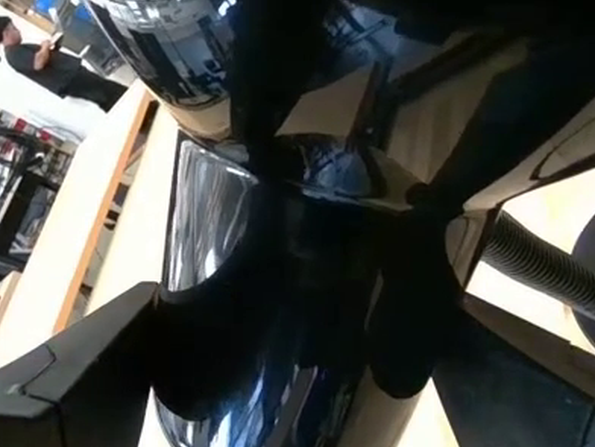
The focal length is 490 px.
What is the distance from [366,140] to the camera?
6.9cm

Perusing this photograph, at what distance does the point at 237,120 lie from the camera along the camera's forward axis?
2.78 inches

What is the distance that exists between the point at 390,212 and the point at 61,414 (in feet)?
0.17

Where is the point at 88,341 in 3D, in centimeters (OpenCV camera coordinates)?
(-3.2, 1.8, 7.2)

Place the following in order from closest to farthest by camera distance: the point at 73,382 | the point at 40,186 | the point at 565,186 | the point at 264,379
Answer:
the point at 73,382 → the point at 264,379 → the point at 565,186 → the point at 40,186

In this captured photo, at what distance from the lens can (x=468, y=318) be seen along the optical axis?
0.291ft

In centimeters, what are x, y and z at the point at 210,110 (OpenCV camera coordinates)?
(-1.3, -1.7, 7.1)

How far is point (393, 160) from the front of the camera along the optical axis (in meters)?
0.07

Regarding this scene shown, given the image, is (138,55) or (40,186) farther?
(40,186)

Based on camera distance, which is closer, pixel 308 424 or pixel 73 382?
pixel 73 382

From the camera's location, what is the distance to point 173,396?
0.294 feet

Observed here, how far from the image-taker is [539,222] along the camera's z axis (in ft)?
1.27

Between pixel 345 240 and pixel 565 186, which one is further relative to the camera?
pixel 565 186

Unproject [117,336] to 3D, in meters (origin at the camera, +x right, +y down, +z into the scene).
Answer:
(-0.029, 0.018, 0.075)

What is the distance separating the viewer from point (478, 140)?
0.07 meters

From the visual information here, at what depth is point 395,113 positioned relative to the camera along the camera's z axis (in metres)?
0.07

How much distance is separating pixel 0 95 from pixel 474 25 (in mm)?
4332

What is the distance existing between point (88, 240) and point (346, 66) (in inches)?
53.07

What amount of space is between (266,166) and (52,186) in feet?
10.07

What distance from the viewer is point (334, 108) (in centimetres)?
6.6

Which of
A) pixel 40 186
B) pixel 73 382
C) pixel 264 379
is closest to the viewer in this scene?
pixel 73 382

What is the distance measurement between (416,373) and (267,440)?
0.03 metres

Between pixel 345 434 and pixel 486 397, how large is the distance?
24 mm
